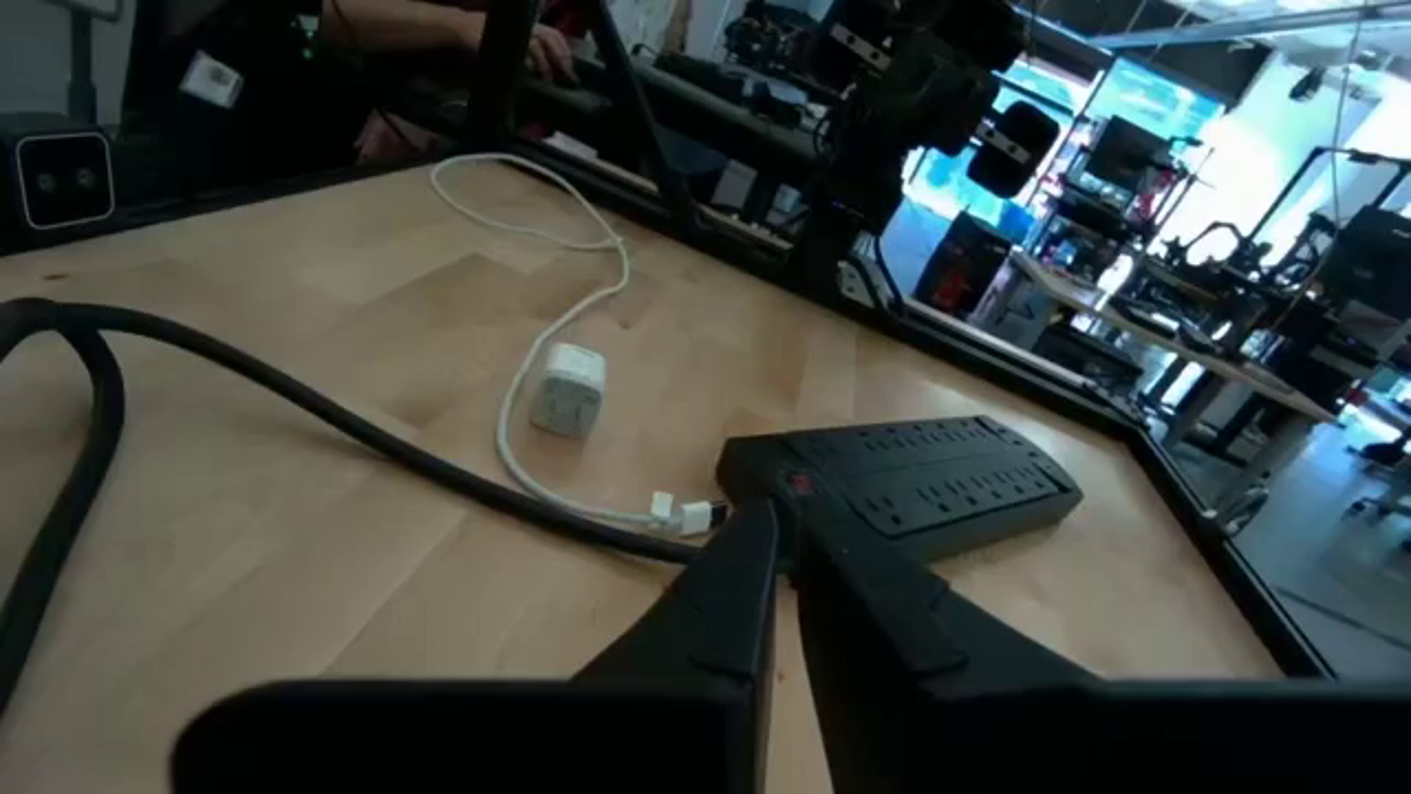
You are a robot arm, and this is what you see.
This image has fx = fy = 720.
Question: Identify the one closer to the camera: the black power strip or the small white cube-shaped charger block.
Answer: the small white cube-shaped charger block

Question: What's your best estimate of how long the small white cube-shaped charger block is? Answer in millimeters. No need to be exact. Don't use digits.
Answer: forty-six millimetres

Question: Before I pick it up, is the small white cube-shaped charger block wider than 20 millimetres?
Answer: yes

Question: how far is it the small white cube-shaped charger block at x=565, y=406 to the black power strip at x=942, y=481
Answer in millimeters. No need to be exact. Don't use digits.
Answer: two hundred twenty-four millimetres

